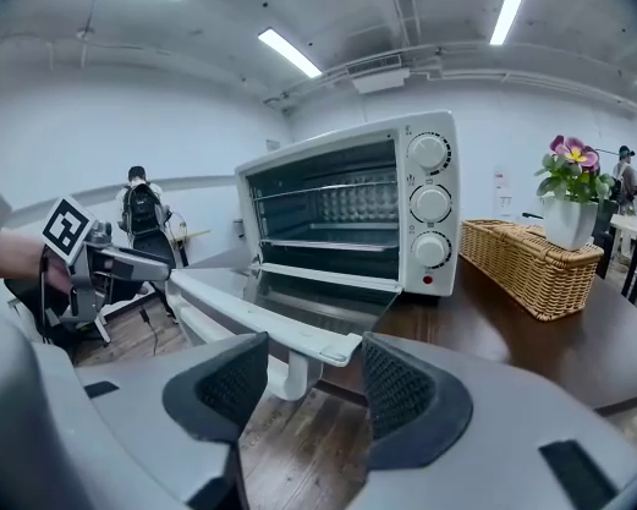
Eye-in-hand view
the white toaster oven @ (353, 212) depth - 52.5 centimetres.
closer to viewer the spot at (301, 125) vs the spot at (460, 187) - The spot at (460, 187).
the spot at (360, 396) to the white toaster oven @ (353, 212) dist - 45.9 centimetres.
